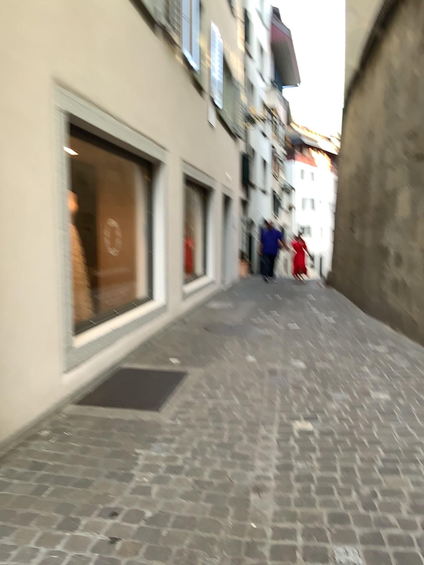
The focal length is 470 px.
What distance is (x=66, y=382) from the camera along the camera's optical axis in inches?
129

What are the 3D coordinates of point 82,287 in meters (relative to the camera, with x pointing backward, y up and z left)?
(-3.43, -0.08, 0.94)

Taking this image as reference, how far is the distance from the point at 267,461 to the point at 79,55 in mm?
2973

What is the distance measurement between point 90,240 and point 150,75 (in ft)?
7.37

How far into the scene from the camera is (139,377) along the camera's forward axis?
12.9 ft

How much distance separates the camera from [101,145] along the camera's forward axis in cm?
394

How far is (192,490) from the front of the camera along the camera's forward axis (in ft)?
7.45

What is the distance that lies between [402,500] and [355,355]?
7.50ft

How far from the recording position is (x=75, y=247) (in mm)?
3303

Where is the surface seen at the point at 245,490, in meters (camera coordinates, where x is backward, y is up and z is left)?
(-2.28, -1.03, -0.16)

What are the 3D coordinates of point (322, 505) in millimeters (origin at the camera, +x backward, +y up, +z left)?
(-2141, -1042, -506)

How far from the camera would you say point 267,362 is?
4.32 meters

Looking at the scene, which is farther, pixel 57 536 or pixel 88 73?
pixel 88 73

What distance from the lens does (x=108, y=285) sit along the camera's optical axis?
3.90m

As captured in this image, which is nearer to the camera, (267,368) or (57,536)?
(57,536)

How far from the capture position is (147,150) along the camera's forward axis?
448 cm

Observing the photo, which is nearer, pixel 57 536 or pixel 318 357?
pixel 57 536

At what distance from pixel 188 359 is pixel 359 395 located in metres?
1.59

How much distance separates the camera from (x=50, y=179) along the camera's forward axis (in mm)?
3008

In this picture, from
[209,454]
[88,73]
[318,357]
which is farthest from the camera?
[318,357]

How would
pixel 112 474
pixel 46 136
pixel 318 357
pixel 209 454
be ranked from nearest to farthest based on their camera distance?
pixel 112 474, pixel 209 454, pixel 46 136, pixel 318 357

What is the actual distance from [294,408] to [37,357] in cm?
176

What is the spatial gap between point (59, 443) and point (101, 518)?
2.74ft
